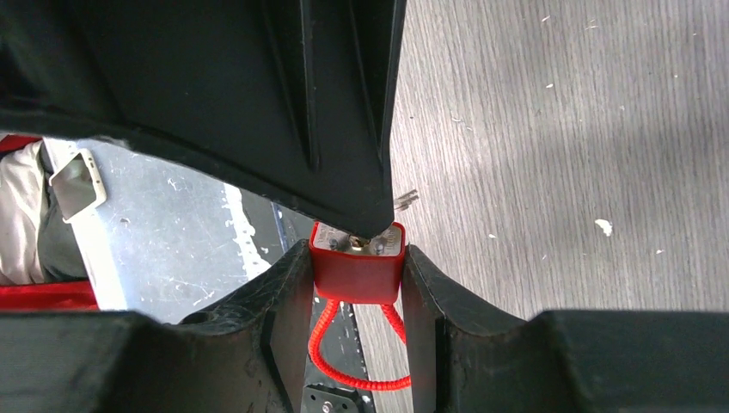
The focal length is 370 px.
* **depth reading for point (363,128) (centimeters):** 9.5
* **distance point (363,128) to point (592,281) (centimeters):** 18.9
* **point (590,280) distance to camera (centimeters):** 21.4
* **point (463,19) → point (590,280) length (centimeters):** 17.0
